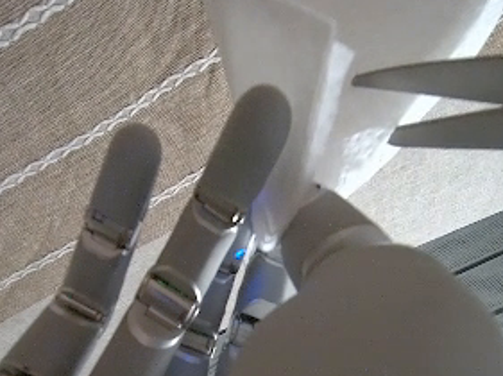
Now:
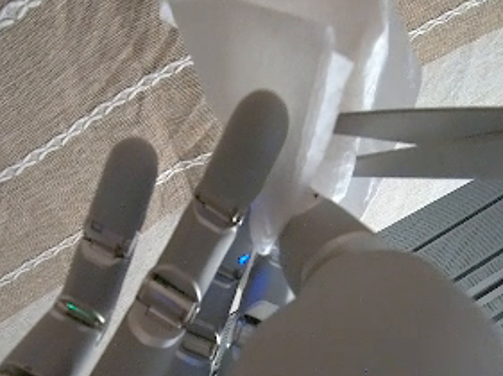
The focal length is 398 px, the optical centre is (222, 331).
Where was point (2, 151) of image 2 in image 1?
[74, 120]
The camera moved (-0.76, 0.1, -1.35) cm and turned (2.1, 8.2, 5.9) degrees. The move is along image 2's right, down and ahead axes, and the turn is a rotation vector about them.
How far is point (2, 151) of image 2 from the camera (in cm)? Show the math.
In image 1: (74, 120)
Lens distortion: small, but non-square pixels can throw off triangulation
Estimated depth ≈ 42.8 cm
